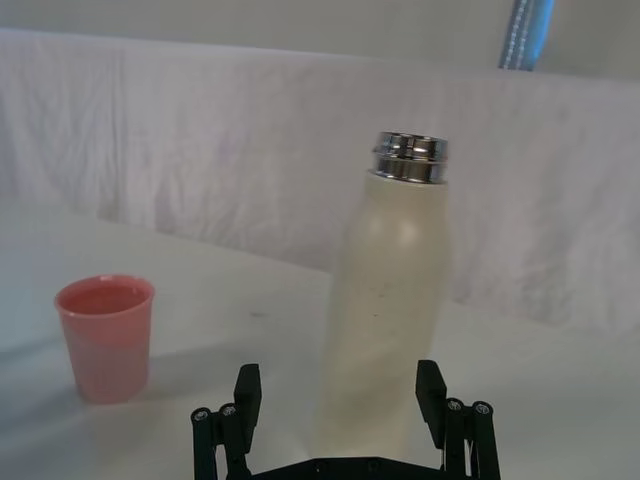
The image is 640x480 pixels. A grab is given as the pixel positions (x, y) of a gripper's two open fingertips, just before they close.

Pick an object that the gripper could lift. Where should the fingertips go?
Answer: [[40, 338], [169, 318]]

